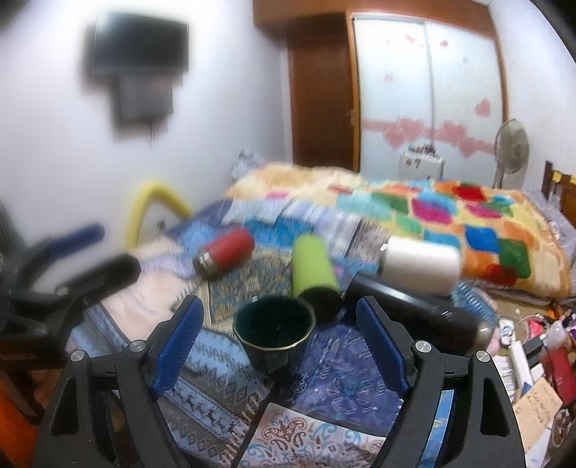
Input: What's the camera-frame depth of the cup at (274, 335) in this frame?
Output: Its depth is about 0.23 metres.
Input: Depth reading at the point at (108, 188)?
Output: Close to 0.97 metres.
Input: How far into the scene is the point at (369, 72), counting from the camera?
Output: Looks like 1.65 metres.
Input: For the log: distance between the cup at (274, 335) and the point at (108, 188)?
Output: roughly 1.26 metres
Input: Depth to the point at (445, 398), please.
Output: About 0.16 metres from the camera.
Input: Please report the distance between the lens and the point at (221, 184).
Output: Close to 1.87 metres.
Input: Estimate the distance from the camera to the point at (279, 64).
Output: 2.36 metres or so.
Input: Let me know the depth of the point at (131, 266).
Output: I'd say 0.10 metres.
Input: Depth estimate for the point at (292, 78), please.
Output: It's roughly 2.47 metres from the lens.
